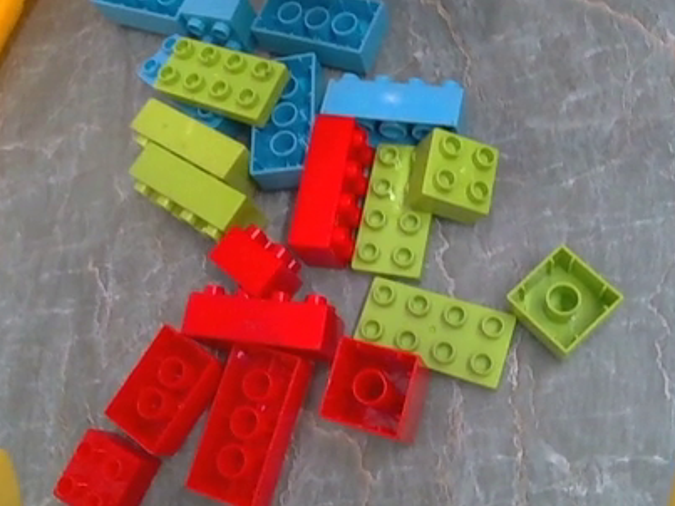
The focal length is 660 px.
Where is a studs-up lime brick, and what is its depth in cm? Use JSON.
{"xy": [463, 339], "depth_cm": 27.3}
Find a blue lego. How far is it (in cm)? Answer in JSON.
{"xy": [335, 25], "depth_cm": 33.6}
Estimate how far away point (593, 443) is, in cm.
25.7
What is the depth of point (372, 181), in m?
0.31
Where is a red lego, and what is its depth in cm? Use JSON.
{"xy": [238, 459], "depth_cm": 27.2}
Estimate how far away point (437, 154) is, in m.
0.28
